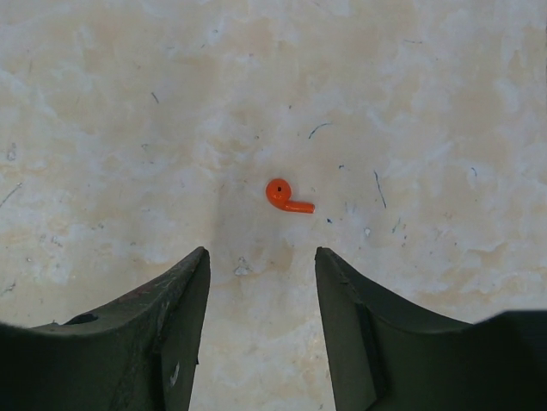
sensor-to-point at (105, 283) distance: 203 mm
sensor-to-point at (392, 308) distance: 81 mm
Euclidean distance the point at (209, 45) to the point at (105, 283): 160 mm
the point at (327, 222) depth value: 214 mm
